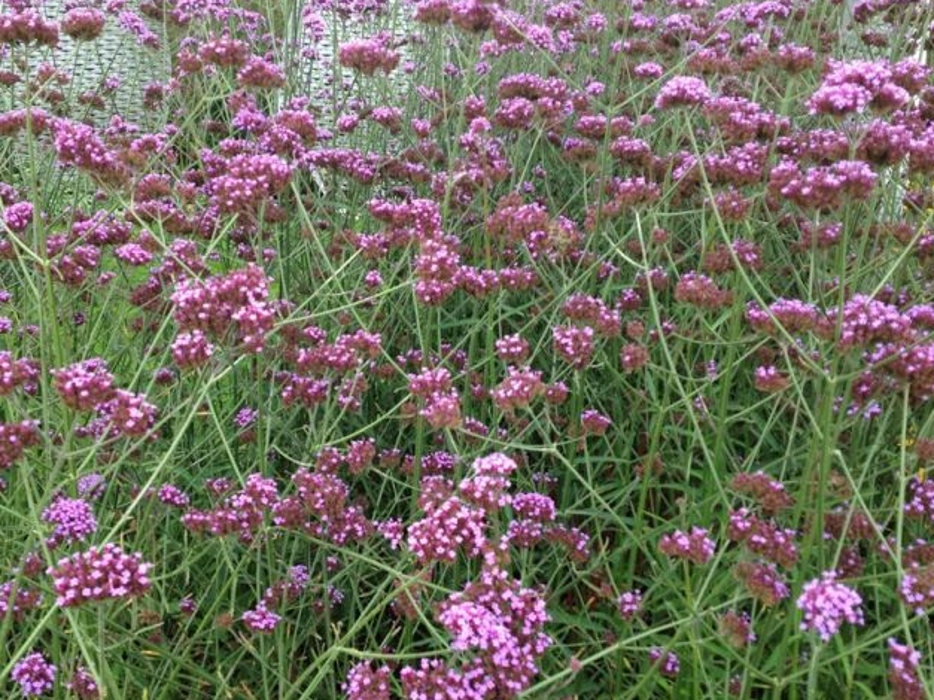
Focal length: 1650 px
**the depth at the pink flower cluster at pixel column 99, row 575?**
79.3 cm.

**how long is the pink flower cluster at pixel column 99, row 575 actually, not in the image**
4.8 cm.

